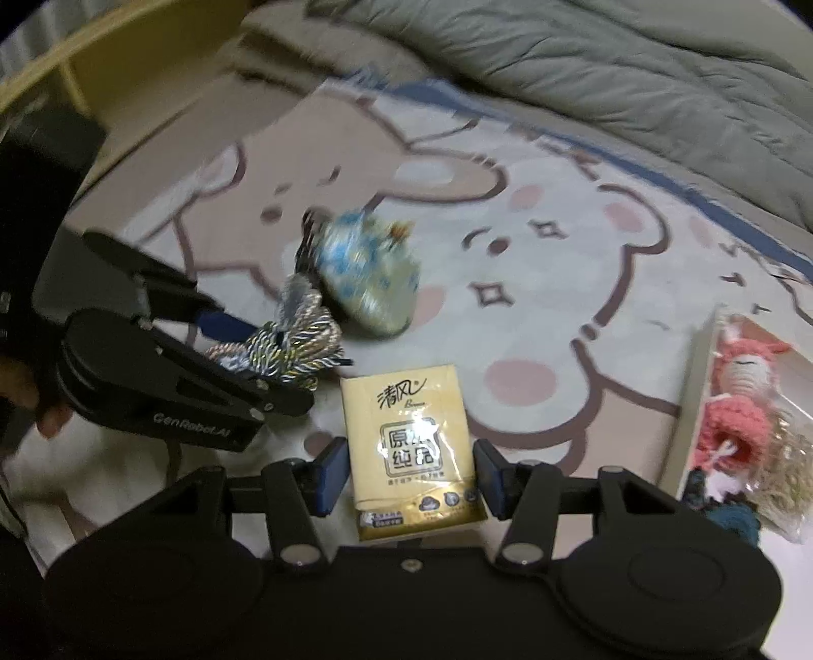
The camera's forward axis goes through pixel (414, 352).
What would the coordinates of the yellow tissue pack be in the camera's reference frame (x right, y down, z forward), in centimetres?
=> (-0.2, 2.8, 13.4)
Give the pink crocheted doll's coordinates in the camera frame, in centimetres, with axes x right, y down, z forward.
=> (21.6, 3.2, 18.5)
